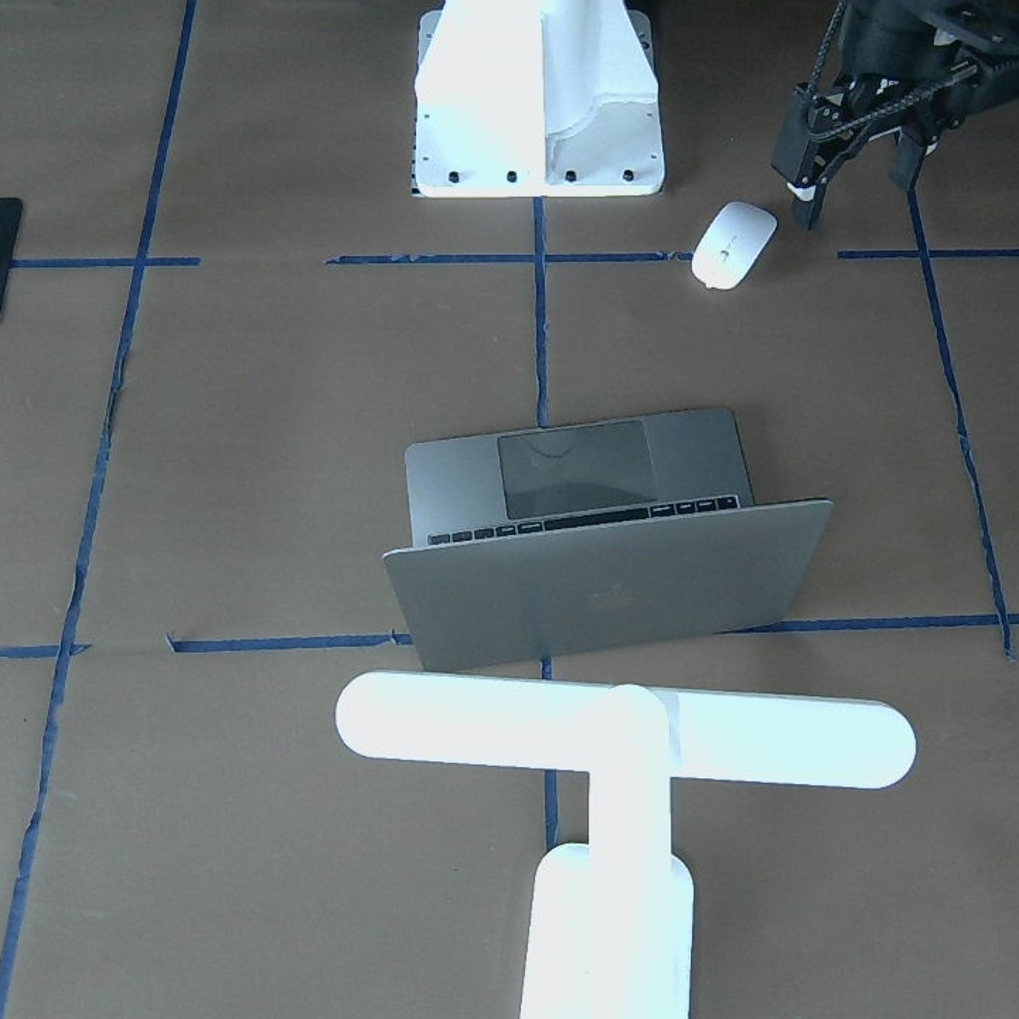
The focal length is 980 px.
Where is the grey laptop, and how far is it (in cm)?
(535, 544), 64.8 cm
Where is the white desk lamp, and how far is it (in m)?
(610, 927), 0.423 m
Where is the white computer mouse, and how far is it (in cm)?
(733, 241), 98.6 cm
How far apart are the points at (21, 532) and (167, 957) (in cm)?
38.5
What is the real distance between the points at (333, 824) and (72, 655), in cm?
26.8
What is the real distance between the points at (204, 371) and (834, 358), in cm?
60.7
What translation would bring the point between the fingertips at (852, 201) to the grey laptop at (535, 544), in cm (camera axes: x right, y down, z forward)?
-22.3, 24.4, -5.3
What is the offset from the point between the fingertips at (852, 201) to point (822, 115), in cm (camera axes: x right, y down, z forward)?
-4.4, -1.9, -10.5
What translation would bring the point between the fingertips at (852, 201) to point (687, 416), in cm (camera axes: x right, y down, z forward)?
-10.2, 13.2, 22.0
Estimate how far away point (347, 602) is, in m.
0.840
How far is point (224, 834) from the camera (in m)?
0.756
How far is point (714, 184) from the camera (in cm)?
105.2
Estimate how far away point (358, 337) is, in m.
0.951
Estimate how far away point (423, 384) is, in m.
0.929
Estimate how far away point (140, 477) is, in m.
0.879
